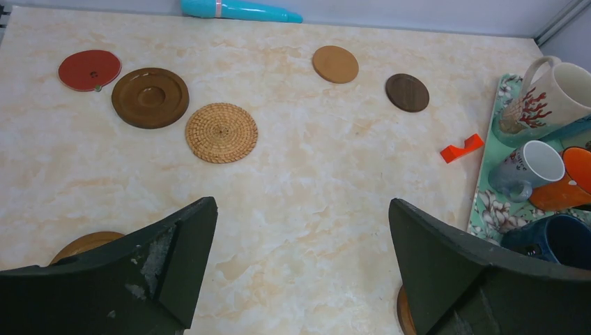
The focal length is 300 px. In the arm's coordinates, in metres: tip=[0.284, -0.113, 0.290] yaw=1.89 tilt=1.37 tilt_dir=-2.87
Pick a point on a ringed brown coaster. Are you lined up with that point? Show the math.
Ringed brown coaster: pixel (79, 244)
Going straight down, the gripper lands at: (258, 282)
Gap right in the image ~ -0.215 m
Gap up in the image ~ 0.033 m
Image right, in the arm's axes = (cos(yaw), sin(yaw)) = (cos(1.89), sin(1.89)) = (-0.314, 0.949)
Image up, in the arm's axes = (-sin(yaw), cos(yaw)) = (-0.949, -0.314)
Move = gap right * image right + gap up * image up = -0.215 * (-0.314, 0.949) + 0.033 * (-0.949, -0.314) = (0.036, -0.214) m
New position = tip + move = (0.284, -0.113) + (0.036, -0.214) = (0.320, -0.327) m
Distance to move = sqrt(0.036**2 + (-0.214)**2) = 0.217 m
Lined up (within 0.02 m)? 0.217 >= 0.02, so no
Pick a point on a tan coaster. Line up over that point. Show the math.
Tan coaster: pixel (220, 130)
Going straight down, the gripper lands at: (258, 282)
Gap right in the image ~ -0.073 m
Gap up in the image ~ 0.216 m
Image right, in the arm's axes = (cos(yaw), sin(yaw)) = (cos(1.89), sin(1.89)) = (-0.314, 0.949)
Image up, in the arm's axes = (-sin(yaw), cos(yaw)) = (-0.949, -0.314)
Move = gap right * image right + gap up * image up = -0.073 * (-0.314, 0.949) + 0.216 * (-0.949, -0.314) = (-0.182, -0.137) m
New position = tip + move = (0.284, -0.113) + (-0.182, -0.137) = (0.102, -0.250) m
Distance to move = sqrt((-0.182)**2 + (-0.137)**2) = 0.228 m
Lined up already (within 0.02 m)? 0.228 >= 0.02, so no
